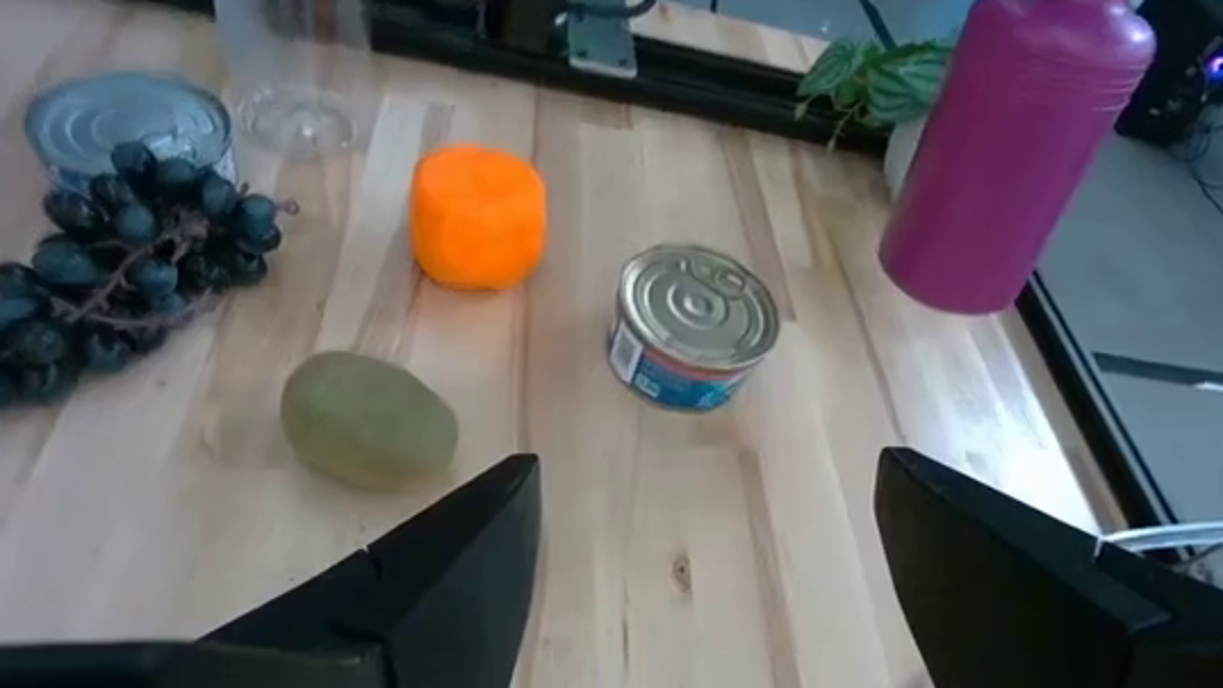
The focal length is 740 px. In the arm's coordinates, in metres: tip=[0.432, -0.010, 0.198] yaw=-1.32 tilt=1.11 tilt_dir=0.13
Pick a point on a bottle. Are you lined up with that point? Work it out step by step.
Bottle: at (1055, 48)
Spot straight below the gripper: below the picture
Gap right in the picture ~ 0.142 m
Gap up in the picture ~ 0.213 m
Picture right, in the arm's axes = (cos(yaw), sin(yaw)) = (cos(-1.32), sin(-1.32)) = (0.248, -0.969)
Picture up, in the arm's axes = (-sin(yaw), cos(yaw)) = (0.969, 0.248)
Move = gap right * picture right + gap up * picture up = 0.142 * (0.248, -0.969) + 0.213 * (0.969, 0.248) = (0.242, -0.085) m
Goal = tip + move = (0.432, -0.010) + (0.242, -0.085) = (0.674, -0.095) m
Length of the move = sqrt(0.242**2 + (-0.085)**2) = 0.256 m
Lined up (within 0.02 m)? 0.256 >= 0.02, so no
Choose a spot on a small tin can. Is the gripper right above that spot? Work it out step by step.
Small tin can: at (695, 329)
Spot straight below the gripper: below the picture
Gap right in the picture ~ 0.047 m
Gap up in the picture ~ 0.202 m
Picture right, in the arm's axes = (cos(yaw), sin(yaw)) = (cos(-1.32), sin(-1.32)) = (0.248, -0.969)
Picture up, in the arm's axes = (-sin(yaw), cos(yaw)) = (0.969, 0.248)
Move = gap right * picture right + gap up * picture up = 0.047 * (0.248, -0.969) + 0.202 * (0.969, 0.248) = (0.207, 0.005) m
Goal = tip + move = (0.432, -0.010) + (0.207, 0.005) = (0.639, -0.005) m
Length of the move = sqrt(0.207**2 + 0.005**2) = 0.207 m
Lined up (within 0.02 m)? 0.207 >= 0.02, so no
